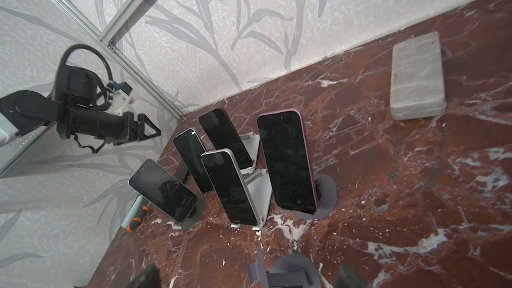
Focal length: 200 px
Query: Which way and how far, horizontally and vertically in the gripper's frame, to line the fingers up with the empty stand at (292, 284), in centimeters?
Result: right 6.1cm, down 17.9cm
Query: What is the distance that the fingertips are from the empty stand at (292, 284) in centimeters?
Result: 22.0cm
